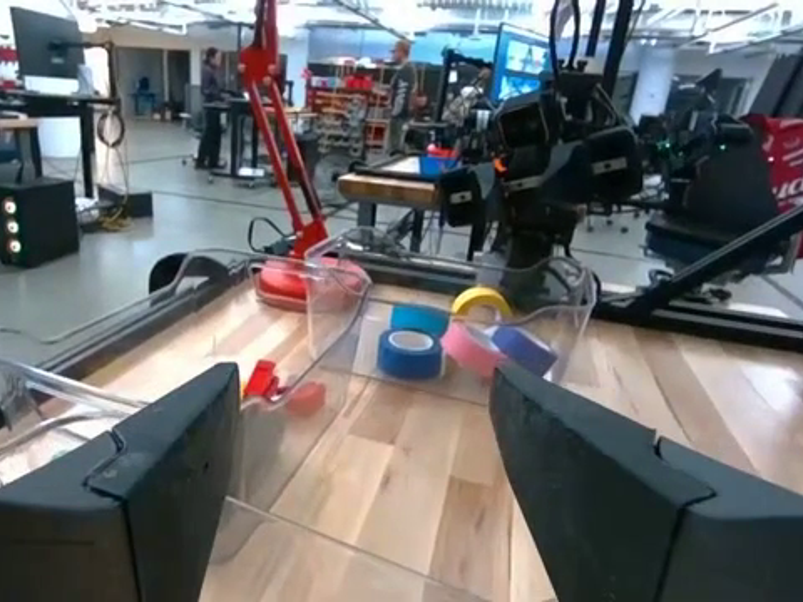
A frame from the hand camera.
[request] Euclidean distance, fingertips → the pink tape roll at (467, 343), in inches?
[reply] 16.2 in
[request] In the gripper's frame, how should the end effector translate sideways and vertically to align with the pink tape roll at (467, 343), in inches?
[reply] right by 4.8 in, down by 5.9 in
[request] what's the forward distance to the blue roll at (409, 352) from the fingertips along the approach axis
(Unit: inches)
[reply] 13.8 in
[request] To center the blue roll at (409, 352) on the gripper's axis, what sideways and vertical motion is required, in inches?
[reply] right by 2.5 in, down by 5.9 in
